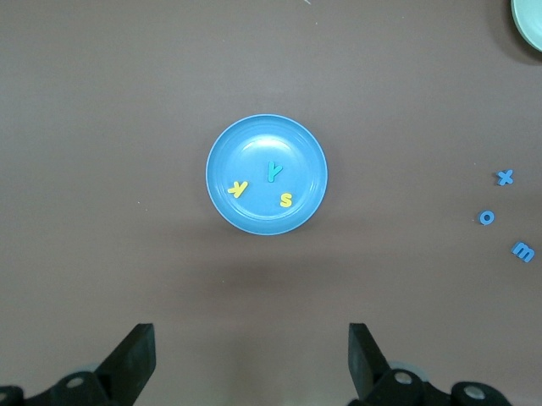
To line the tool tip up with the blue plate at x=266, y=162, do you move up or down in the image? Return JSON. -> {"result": "up"}
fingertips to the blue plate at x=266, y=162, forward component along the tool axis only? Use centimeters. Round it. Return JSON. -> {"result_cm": 40}
